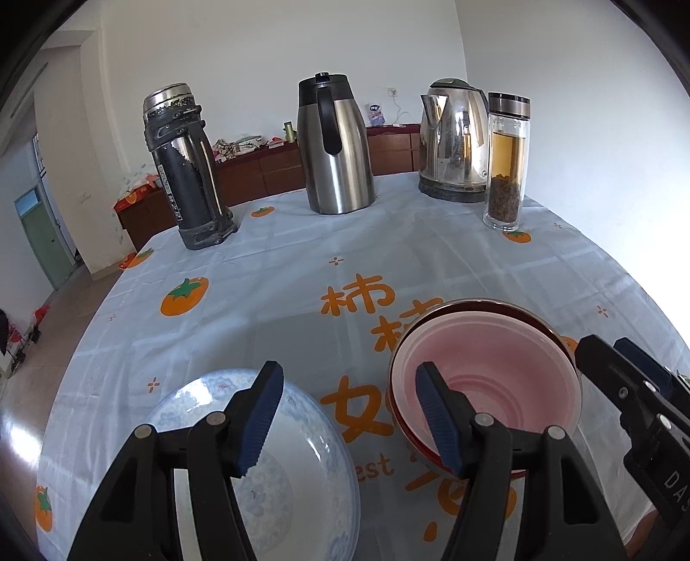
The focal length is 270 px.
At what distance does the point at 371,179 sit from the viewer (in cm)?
47.0

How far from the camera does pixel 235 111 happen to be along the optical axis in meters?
1.80

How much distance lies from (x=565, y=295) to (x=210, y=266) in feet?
1.70

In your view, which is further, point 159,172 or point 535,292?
point 159,172

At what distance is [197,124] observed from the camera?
0.33m

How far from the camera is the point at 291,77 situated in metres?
1.68

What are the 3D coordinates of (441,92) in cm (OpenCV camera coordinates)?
(17.1, -37.5, 35.6)

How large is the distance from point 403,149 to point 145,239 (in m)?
2.54

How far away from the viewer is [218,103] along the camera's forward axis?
171.1 cm

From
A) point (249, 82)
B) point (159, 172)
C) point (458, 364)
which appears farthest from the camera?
point (249, 82)

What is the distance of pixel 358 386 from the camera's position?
0.21 m

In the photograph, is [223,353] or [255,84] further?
[255,84]

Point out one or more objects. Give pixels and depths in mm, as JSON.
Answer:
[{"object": "blue-patterned white plate", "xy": [302, 453], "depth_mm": 138}, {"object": "persimmon-print tablecloth", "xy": [302, 268], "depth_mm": 348}, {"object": "steel kettle", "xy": [453, 143], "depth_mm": 410}, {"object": "steel carafe", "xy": [337, 147], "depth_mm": 361}, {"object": "wooden sideboard", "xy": [268, 168], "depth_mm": 1876}, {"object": "worn black thermos", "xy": [186, 168], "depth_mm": 361}]

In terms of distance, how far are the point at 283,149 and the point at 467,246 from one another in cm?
194.9

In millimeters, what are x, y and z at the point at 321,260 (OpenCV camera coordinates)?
(-36, -50, 354)

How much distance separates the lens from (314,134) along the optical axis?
0.38 m

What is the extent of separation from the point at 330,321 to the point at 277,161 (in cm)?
200.0

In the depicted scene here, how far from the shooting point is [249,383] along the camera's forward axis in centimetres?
16.6
